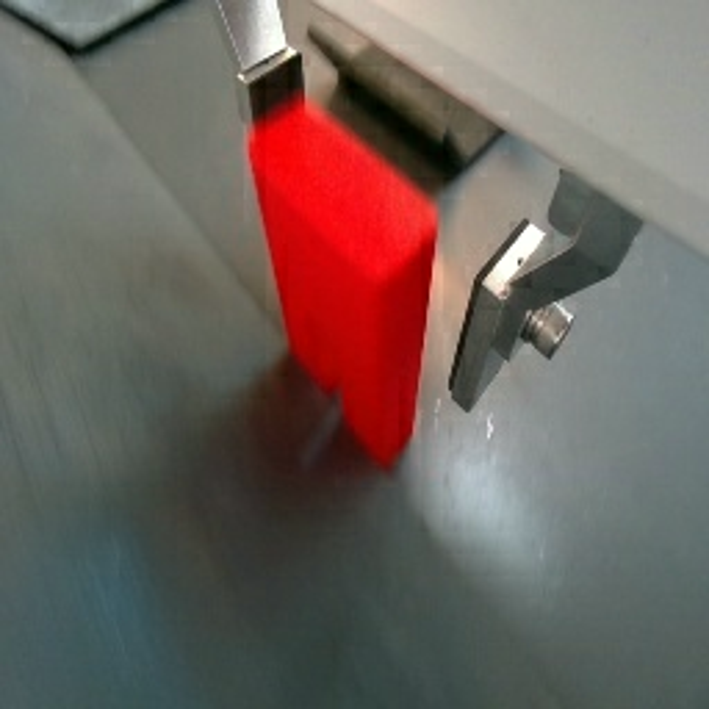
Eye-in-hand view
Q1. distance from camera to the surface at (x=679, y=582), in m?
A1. 0.170 m.

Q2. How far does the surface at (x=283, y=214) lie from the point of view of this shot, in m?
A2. 0.135 m.

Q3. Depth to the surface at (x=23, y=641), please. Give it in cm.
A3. 8.1 cm.

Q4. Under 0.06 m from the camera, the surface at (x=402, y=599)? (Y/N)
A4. N.

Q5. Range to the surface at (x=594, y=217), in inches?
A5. 3.4 in.

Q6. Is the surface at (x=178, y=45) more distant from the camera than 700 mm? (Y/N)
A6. N.

